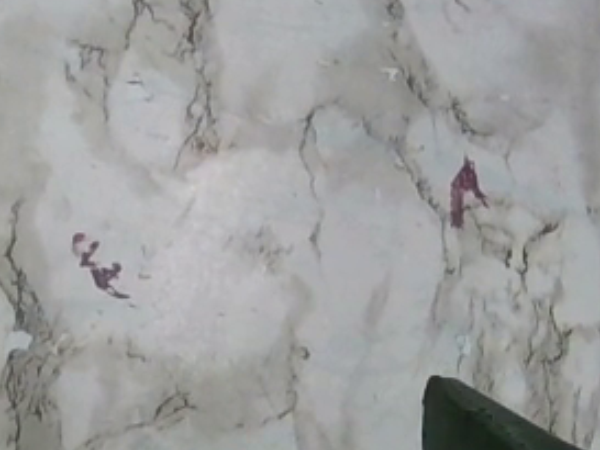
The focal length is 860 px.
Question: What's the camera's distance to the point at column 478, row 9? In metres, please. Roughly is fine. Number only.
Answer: 0.35

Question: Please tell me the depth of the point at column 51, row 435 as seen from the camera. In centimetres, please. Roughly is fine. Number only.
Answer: 24

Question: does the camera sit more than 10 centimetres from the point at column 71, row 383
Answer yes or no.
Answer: yes

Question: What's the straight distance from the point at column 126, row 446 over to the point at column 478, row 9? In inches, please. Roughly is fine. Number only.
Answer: 8

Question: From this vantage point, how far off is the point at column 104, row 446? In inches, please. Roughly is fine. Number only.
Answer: 10

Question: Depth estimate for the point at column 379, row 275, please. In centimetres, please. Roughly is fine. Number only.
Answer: 30

